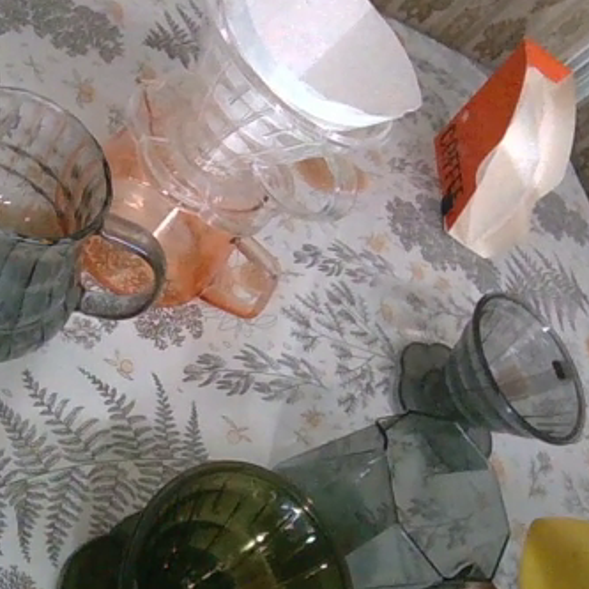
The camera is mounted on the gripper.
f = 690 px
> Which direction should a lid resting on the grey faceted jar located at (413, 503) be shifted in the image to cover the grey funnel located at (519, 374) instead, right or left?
right
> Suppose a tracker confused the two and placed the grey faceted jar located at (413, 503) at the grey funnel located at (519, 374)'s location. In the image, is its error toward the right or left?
right
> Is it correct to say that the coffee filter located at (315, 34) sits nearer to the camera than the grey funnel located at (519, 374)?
yes
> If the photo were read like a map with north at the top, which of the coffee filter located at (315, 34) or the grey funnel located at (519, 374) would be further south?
the grey funnel
